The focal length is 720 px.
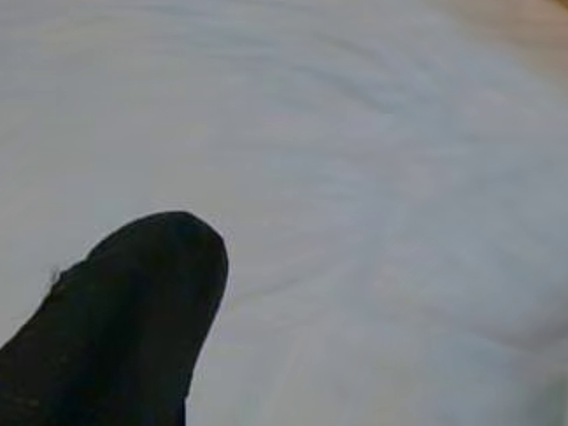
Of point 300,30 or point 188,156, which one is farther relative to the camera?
point 300,30

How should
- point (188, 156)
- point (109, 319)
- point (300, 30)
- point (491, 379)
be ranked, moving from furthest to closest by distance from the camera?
1. point (300, 30)
2. point (188, 156)
3. point (491, 379)
4. point (109, 319)

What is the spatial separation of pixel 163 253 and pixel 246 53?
15.13 inches

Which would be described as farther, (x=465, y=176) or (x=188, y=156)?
(x=188, y=156)

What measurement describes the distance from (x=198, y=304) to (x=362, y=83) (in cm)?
33.1

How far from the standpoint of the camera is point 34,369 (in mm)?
68

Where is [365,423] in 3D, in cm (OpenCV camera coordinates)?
(3.2, 8.2, 28.0)

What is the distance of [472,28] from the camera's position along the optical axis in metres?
0.420

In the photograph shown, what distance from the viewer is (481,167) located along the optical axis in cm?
34.5

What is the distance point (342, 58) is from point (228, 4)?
0.117 m

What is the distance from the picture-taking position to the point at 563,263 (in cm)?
30.5

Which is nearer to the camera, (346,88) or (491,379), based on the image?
(491,379)

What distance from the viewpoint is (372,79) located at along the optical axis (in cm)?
41.0

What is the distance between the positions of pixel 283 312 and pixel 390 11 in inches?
9.10

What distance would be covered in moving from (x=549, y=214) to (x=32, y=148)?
0.969 feet

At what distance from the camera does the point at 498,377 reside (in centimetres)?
28.4

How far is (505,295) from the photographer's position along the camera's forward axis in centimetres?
30.1

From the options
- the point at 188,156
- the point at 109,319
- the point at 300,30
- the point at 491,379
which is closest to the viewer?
the point at 109,319

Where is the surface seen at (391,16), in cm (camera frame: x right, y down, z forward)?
(6.8, -12.4, 44.9)

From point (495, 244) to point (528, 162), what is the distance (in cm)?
5.2

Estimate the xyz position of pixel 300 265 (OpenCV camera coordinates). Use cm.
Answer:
(0.8, 2.4, 33.1)

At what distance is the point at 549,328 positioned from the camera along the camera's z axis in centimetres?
29.2

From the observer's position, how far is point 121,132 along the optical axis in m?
0.430
